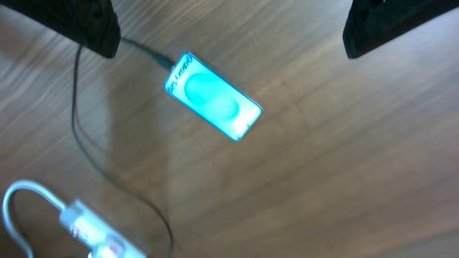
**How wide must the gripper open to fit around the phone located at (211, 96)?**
About 67 mm

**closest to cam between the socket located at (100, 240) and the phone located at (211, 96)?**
The phone

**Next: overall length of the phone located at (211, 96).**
About 148 mm

